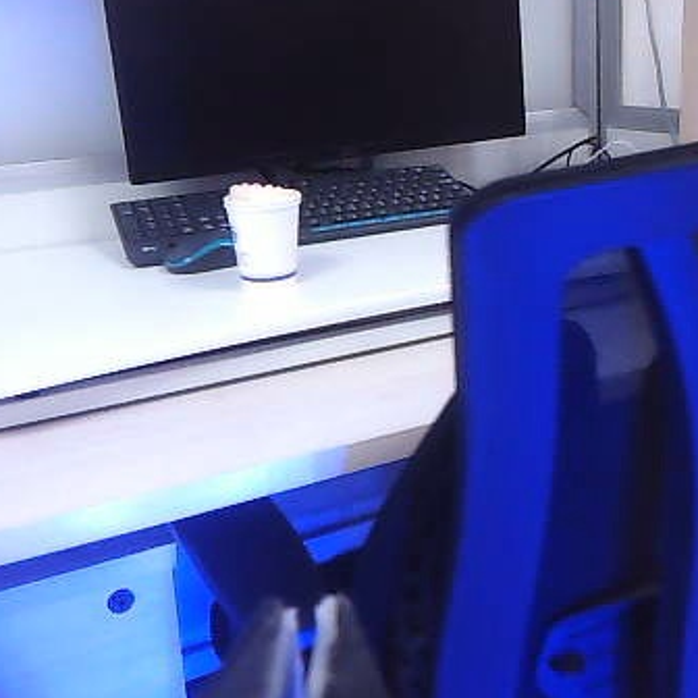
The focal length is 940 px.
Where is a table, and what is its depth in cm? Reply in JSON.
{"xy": [36, 468], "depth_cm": 72.1}
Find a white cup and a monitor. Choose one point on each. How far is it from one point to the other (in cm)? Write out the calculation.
White cup: pixel (264, 229), depth ~ 94.8 cm
Monitor: pixel (310, 21), depth ~ 121.8 cm
Offset in the image plane ~ 27.3 cm
Depth offset = 121.8 - 94.8 = 27.0 cm
Total distance = sqrt(offset in the image plane**2 + depth offset**2) = sqrt(27.3**2 + 27.0**2) = 38.4 cm
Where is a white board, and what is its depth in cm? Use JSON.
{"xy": [156, 302], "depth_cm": 92.9}
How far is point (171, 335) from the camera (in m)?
0.837
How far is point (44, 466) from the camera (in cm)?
72.4
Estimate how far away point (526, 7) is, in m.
1.455
